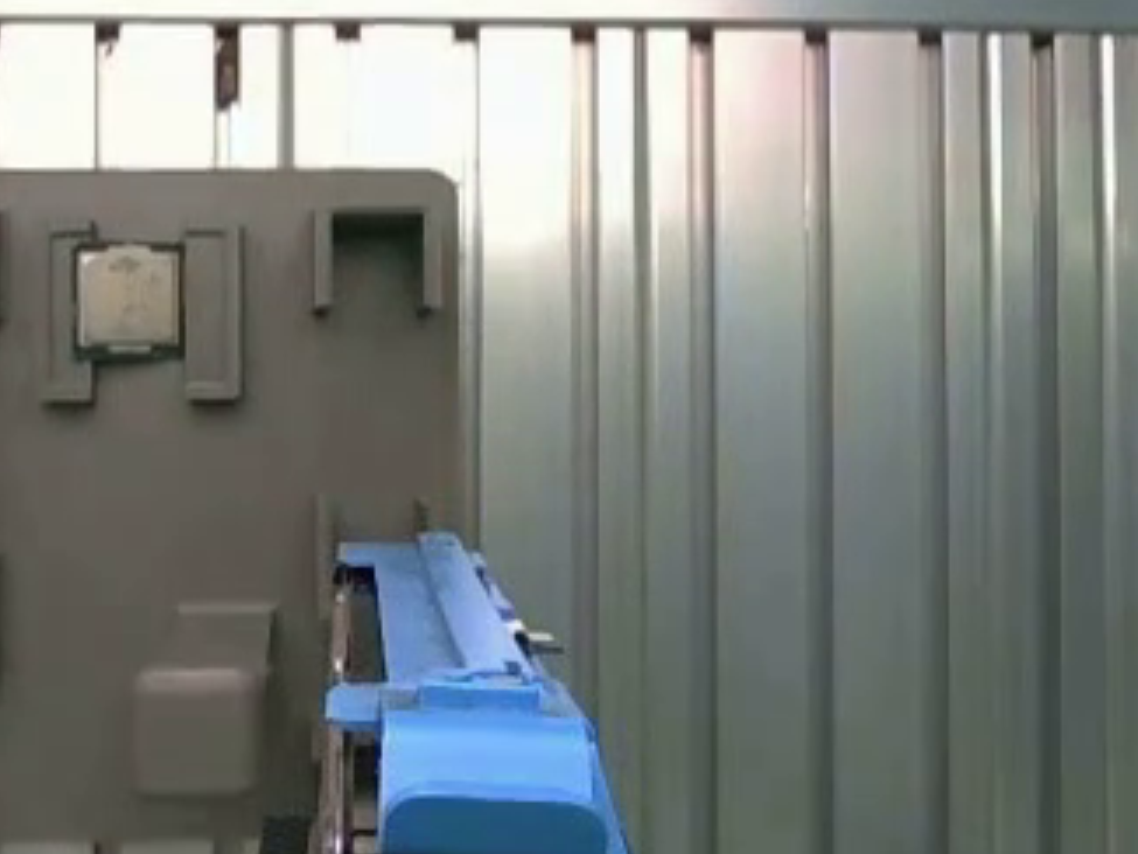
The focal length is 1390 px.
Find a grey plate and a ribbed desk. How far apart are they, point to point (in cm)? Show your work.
Grey plate: at (43, 572), depth: about 44.8 cm
Ribbed desk: at (936, 467), depth: about 47.2 cm
Offset in the image plane: about 30.0 cm
Depth offset = 47.2 - 44.8 = 2.4 cm
Distance = sqrt(offset in the image plane^2 + depth offset^2) = sqrt(30.0^2 + 2.4^2) = 30.1 cm
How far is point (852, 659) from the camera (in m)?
0.469
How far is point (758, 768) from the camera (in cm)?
46.6
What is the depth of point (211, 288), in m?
0.446
